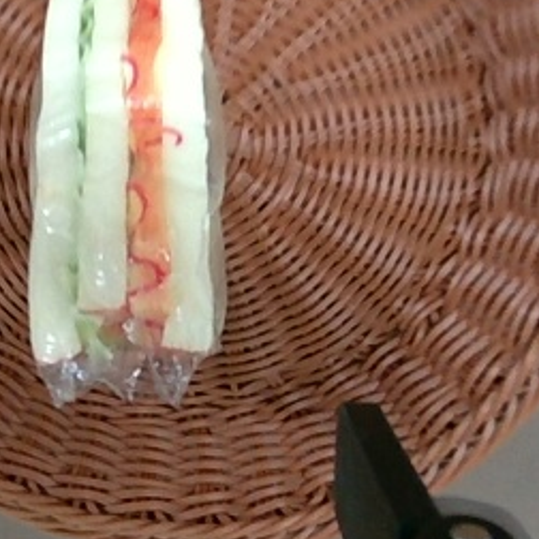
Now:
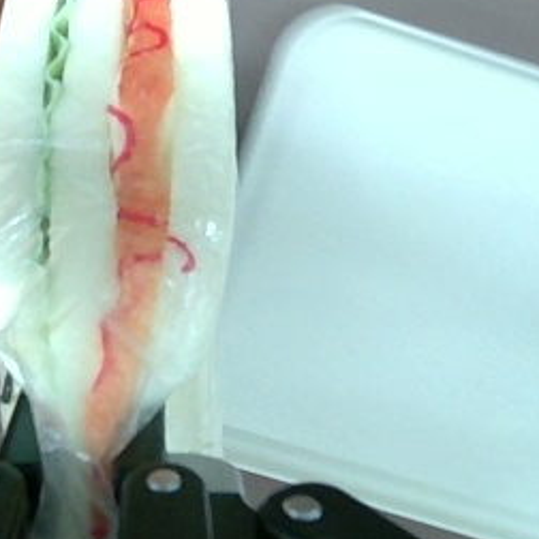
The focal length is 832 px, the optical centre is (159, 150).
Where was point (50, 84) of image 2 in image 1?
moved
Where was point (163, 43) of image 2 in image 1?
moved
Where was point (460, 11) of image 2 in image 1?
out of view
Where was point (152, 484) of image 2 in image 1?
on the gripper
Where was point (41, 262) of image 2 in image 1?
moved
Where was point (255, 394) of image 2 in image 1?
out of view
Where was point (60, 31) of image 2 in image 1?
moved
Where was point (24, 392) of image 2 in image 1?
on the gripper
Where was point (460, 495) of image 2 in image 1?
out of view
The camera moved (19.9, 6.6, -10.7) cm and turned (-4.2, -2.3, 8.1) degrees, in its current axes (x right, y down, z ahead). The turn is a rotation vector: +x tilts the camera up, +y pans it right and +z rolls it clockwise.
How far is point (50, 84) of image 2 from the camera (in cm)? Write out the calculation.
In image 1: it moved, so can't triangulate
Depth ≈ 15.2 cm
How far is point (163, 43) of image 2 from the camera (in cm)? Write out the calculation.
In image 1: it moved, so can't triangulate
Depth ≈ 15.4 cm
